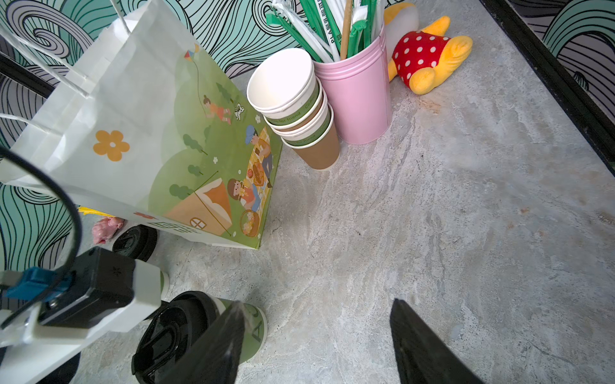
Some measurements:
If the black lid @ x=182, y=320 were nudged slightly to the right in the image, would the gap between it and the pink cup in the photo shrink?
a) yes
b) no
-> a) yes
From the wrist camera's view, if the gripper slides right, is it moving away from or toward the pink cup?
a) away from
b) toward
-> b) toward
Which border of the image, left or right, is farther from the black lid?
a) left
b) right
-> b) right
